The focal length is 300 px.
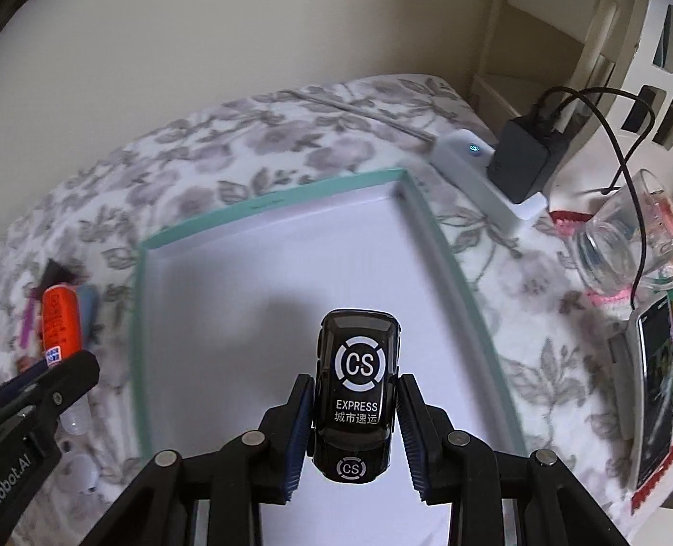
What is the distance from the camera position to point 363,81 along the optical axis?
36.6cm

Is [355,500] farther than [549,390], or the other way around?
[549,390]

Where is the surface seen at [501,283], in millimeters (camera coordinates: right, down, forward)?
(128, 5, 207)

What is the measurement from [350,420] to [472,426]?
11.3cm

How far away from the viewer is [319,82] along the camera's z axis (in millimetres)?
384

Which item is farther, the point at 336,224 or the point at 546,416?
the point at 336,224

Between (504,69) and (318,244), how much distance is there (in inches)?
18.80

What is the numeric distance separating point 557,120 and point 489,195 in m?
0.092

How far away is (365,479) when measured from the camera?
9.4 cm

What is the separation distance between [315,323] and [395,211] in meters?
0.115

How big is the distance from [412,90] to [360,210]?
0.817ft

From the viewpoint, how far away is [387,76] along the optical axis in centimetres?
37.1

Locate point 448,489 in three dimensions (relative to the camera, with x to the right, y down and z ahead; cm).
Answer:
(2.9, 5.5, 5.8)

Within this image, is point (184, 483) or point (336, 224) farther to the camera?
point (336, 224)

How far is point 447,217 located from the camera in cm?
23.9

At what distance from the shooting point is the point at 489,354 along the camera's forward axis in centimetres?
15.8

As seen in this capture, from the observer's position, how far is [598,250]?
0.676 ft

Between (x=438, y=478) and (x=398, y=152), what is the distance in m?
0.285

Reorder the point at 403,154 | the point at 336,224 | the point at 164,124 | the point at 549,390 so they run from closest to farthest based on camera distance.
1. the point at 549,390
2. the point at 336,224
3. the point at 403,154
4. the point at 164,124

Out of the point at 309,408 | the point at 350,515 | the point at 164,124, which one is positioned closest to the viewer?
the point at 309,408

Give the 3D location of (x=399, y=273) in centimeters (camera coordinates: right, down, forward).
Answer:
(4.5, 0.0, 21.3)

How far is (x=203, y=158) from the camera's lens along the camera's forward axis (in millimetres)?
300

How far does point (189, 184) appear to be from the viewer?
11.08 inches
